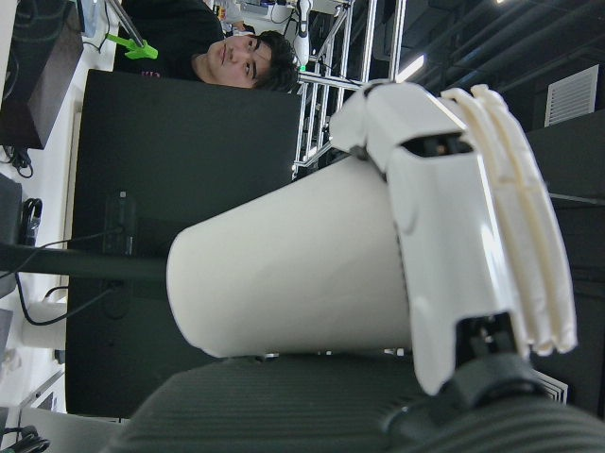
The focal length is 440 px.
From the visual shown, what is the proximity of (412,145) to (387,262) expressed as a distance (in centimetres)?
2.9

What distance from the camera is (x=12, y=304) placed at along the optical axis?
69.7 centimetres

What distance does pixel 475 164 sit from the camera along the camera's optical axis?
0.089m

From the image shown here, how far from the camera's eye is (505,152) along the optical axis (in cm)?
9.7

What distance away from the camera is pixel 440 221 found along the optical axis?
89 millimetres

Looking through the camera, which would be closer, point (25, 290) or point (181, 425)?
point (181, 425)

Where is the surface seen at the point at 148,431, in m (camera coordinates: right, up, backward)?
(-0.030, -0.039, -0.085)

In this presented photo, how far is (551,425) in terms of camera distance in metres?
0.071

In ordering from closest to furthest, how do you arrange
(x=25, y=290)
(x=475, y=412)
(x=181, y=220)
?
(x=475, y=412), (x=181, y=220), (x=25, y=290)

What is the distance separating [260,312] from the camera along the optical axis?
119 mm

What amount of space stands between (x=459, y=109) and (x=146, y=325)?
0.658m

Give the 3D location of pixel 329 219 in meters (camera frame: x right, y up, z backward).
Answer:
(0.007, 0.003, -0.114)

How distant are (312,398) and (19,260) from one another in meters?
0.566

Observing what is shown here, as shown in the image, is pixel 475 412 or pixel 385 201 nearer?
pixel 475 412

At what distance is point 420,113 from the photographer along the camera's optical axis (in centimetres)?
10.1

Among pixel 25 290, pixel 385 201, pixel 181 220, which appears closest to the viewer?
pixel 385 201

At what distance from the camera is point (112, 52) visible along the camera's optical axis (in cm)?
110.5

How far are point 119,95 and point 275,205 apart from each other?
61.5cm

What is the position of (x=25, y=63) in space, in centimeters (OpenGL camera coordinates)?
(-33.9, 20.3, -53.3)

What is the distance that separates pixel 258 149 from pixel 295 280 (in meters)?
0.558

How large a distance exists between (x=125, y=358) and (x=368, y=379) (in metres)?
0.664

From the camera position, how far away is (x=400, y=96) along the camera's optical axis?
10.8 cm

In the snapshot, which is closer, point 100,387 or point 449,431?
point 449,431
